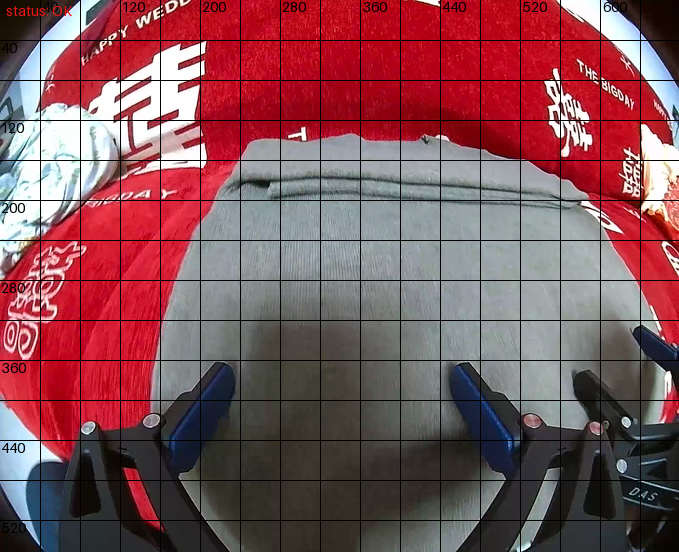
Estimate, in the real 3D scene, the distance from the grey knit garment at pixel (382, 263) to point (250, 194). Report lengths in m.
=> 0.129 meters
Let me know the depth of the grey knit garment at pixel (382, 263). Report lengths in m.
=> 0.153 meters
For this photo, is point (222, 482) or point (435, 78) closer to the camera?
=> point (222, 482)
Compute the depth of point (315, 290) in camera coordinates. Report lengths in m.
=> 0.141 meters
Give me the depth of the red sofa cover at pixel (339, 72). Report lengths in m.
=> 0.308 meters
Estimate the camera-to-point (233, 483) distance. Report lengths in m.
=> 0.080 meters
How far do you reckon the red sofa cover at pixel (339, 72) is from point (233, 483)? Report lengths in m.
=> 0.483 meters
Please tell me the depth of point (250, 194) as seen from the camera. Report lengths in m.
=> 0.201 meters
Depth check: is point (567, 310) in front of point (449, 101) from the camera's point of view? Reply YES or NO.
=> YES
